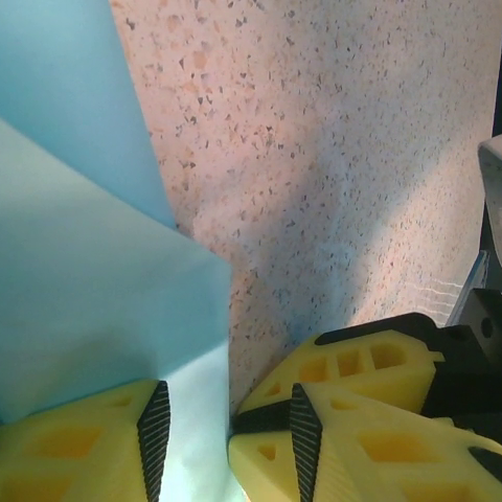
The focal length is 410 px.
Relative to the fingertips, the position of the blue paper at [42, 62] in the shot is higher.
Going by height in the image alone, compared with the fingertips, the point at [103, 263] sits higher.
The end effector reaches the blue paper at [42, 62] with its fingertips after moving 32 millimeters to the left, 70 millimeters up and 7 millimeters forward.
